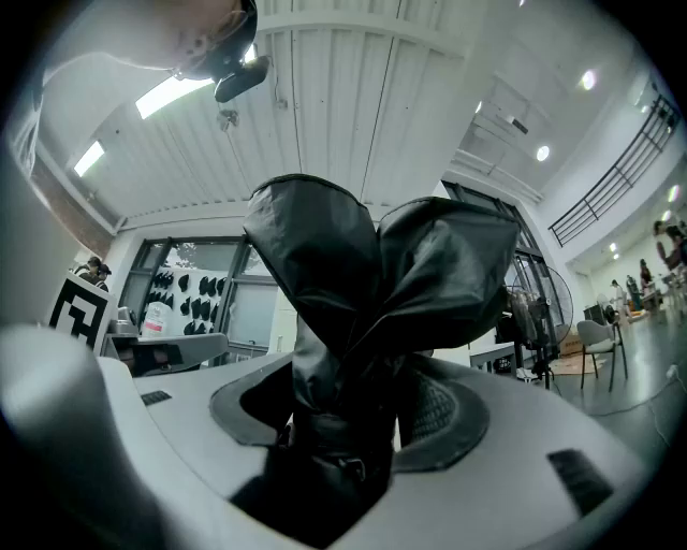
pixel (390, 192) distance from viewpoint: 1.90 m
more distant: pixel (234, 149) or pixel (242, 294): pixel (242, 294)
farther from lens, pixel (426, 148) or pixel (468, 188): pixel (468, 188)
